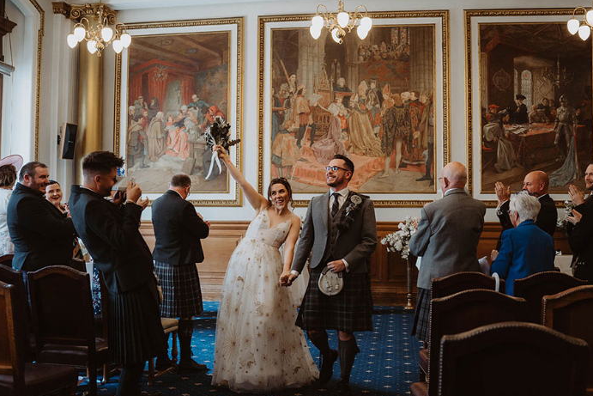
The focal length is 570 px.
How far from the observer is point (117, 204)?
365cm

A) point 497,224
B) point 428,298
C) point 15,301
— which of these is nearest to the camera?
point 15,301

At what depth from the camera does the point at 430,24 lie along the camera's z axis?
364 inches

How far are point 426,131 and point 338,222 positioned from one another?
5371mm

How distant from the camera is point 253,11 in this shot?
9.70m

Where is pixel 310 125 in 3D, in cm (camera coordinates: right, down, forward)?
(23, -119, 943)

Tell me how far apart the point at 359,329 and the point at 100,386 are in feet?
7.02

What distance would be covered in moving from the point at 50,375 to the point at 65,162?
7310 mm

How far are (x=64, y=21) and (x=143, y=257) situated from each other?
7.73 meters

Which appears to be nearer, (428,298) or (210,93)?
(428,298)

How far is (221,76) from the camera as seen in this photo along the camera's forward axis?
32.0 feet

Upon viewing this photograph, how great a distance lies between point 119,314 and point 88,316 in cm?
23

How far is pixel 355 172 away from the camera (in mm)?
9322

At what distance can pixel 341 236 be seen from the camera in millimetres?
4314

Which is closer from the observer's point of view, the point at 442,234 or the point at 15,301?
the point at 15,301

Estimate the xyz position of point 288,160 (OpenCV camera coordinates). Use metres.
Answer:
(-0.13, -0.62, 9.46)

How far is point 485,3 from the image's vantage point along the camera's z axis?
361 inches

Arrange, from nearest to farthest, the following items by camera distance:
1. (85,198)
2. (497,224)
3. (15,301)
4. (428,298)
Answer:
(15,301) → (85,198) → (428,298) → (497,224)

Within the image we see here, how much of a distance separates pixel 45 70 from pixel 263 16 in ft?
12.2

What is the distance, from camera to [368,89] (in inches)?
368

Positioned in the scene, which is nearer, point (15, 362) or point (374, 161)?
point (15, 362)

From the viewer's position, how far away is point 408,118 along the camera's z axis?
364 inches

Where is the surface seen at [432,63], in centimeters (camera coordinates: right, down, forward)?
(222, -219, 926)
